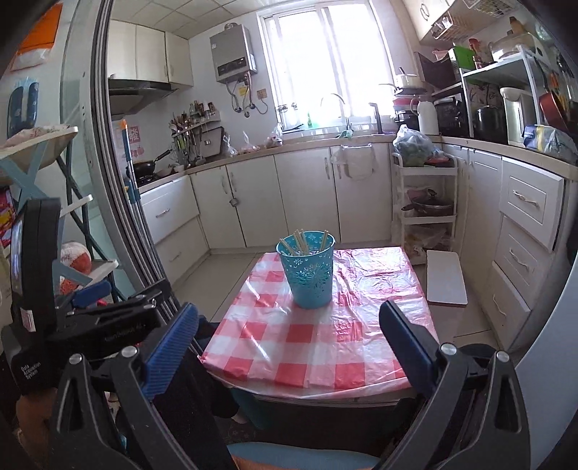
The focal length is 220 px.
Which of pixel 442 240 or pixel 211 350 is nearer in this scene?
pixel 211 350

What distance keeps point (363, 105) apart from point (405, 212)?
110.3 cm

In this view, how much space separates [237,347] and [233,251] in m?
1.430

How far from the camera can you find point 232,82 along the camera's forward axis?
1613mm

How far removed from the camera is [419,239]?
1.190 m

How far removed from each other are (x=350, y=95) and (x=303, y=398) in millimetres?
2035

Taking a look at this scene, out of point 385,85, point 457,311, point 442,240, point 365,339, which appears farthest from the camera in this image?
point 385,85

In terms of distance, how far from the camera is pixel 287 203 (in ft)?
4.966

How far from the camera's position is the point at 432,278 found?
73.9 cm

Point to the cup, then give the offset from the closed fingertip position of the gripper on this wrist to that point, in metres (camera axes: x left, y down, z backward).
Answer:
[308, 271], offset (-0.040, 0.027, -0.345)

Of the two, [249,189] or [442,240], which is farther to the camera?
[249,189]

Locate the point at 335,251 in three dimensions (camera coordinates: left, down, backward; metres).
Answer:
(-0.161, 0.034, -0.756)

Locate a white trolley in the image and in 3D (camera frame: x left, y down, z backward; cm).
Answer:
[428,220], at (-78.0, -11.8, -106.1)

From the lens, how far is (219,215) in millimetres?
1680

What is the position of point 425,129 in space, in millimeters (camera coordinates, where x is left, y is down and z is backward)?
(-879, -722, -1106)

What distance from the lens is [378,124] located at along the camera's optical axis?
4.805 ft

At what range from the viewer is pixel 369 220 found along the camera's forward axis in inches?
55.91

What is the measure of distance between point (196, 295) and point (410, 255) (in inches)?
55.10

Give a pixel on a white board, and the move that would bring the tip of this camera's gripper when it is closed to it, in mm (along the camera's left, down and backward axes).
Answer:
[445, 277], offset (-630, 105, -598)

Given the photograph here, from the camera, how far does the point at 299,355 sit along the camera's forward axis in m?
0.404
